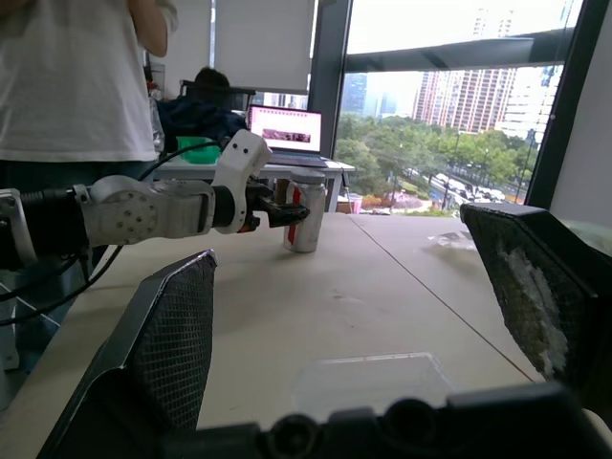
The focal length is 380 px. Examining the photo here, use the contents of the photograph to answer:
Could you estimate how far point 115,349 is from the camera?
62mm

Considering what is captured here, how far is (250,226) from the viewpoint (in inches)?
17.44

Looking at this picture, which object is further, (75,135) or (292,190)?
(75,135)

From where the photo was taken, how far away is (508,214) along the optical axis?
0.078 meters

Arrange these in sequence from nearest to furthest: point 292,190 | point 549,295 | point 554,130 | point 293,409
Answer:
point 549,295, point 293,409, point 292,190, point 554,130

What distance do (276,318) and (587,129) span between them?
0.812 meters

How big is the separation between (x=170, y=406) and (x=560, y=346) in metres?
0.069

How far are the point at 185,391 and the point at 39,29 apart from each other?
3.550 ft

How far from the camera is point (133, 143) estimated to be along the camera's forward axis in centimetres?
94.9

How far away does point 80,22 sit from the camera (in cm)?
87.3

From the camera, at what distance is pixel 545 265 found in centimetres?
6.6

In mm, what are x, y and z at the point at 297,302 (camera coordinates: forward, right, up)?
(394, -4, -77)

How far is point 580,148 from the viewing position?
79.0cm

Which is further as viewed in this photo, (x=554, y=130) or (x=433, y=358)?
(x=554, y=130)

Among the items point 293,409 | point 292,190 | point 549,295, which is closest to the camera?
point 549,295

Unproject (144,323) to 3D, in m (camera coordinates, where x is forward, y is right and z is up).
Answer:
(0.067, -0.028, -0.017)

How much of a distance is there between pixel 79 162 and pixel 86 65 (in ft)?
0.752

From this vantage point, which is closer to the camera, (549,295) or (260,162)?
(549,295)

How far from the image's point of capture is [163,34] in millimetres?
961

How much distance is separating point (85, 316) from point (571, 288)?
337 mm

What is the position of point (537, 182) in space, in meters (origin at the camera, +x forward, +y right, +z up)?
(0.846, 0.532, 0.106)

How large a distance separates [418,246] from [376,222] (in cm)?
12.1

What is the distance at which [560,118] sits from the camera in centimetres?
82.5
